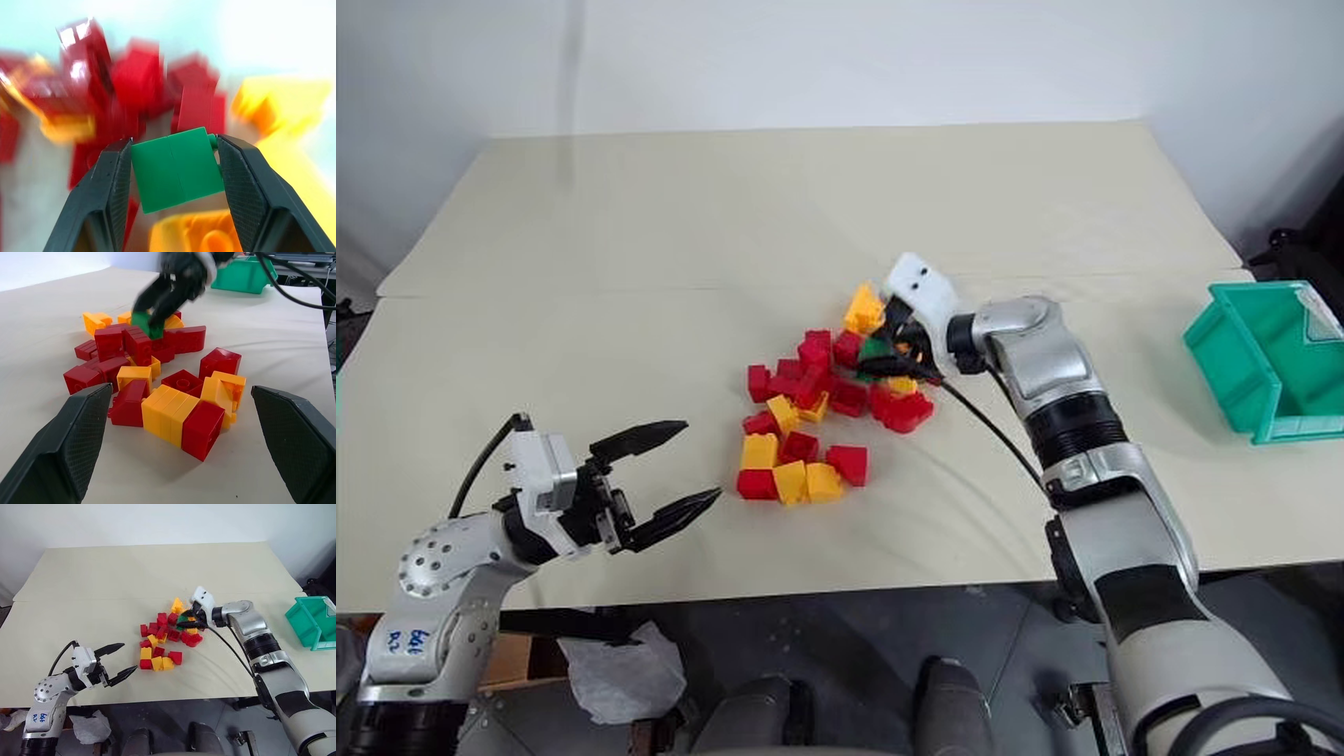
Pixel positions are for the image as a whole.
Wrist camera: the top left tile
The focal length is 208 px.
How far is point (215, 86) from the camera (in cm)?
13.8
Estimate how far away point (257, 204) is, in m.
0.061
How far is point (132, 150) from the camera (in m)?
0.100
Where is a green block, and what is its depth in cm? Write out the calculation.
Location: (176, 169)
Opposite edges: (136, 179), (215, 160)
Apparent span = √((215 - 136)² + (179 - 160)²) = 81 px
True span ≈ 3.9 cm
Distance = focal length · true span / apparent span = 208 · 3.9 / 81 = 10.0 cm
